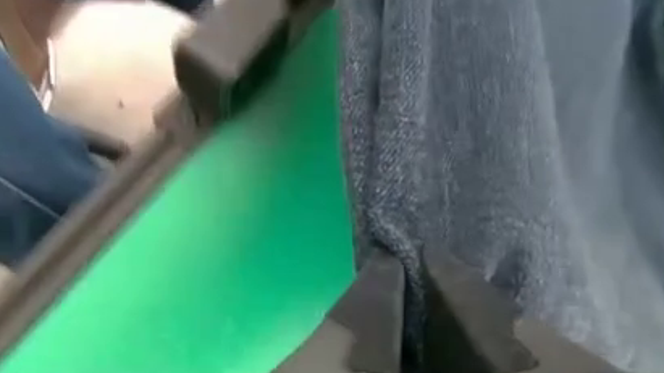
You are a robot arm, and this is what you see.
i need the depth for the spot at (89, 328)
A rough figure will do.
225 mm

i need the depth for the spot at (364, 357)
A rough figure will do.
62 mm

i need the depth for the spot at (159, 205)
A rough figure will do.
244 mm

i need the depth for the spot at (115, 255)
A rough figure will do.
234 mm

